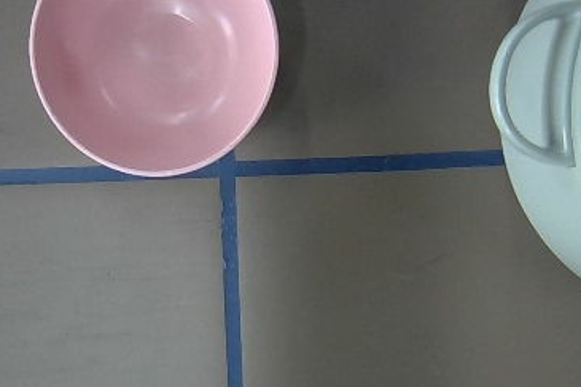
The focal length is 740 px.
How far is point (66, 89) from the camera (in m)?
0.416
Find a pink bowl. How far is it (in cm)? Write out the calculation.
Position in the image: (155, 29)
Edges: (29, 48), (277, 48)
Size in pixels = 277 - 29 = 248 px
True size ~ 13.4 cm
Depth = focal length * true size / size in pixels = 740 * 13.4 / 248 = 40.0 cm
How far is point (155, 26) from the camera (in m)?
0.437
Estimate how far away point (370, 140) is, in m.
0.452
